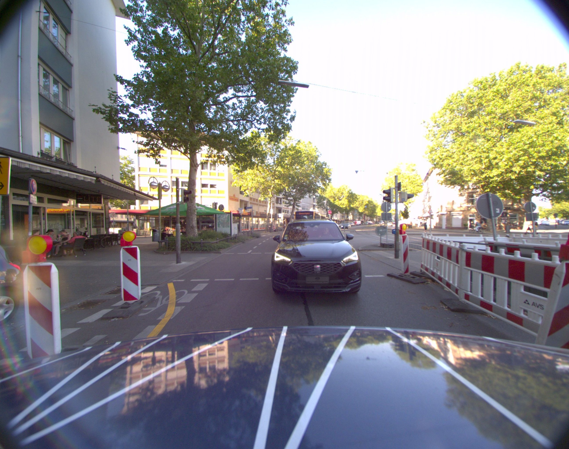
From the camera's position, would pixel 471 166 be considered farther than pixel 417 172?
No

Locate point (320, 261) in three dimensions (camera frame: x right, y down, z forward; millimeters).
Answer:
(645, 645, 3684)

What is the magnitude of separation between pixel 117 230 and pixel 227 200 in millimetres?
16759

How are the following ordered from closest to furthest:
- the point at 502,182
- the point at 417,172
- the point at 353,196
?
1. the point at 502,182
2. the point at 417,172
3. the point at 353,196

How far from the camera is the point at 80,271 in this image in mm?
7106

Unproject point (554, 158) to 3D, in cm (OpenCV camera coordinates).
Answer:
(2979, -754, 2211)

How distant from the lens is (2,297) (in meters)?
1.85

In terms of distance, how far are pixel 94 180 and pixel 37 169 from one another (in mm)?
2057

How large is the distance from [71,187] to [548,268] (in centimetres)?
1732

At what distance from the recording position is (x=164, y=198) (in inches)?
1164

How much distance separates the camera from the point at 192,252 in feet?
34.6

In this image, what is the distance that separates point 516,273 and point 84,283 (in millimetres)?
9386

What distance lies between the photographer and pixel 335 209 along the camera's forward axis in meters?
79.5

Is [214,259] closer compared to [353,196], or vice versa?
[214,259]

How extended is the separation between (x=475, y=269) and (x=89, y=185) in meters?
14.9

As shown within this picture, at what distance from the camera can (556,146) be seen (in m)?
20.1

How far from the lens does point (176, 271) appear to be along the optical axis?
283 inches

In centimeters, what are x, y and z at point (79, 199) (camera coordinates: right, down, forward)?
(-1222, -162, 1184)

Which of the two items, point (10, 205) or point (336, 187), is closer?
point (10, 205)

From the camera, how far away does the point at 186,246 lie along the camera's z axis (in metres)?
10.4

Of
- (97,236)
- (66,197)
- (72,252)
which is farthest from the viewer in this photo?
(97,236)

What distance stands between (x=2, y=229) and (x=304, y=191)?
44.6 meters

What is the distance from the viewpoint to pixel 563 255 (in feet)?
13.5
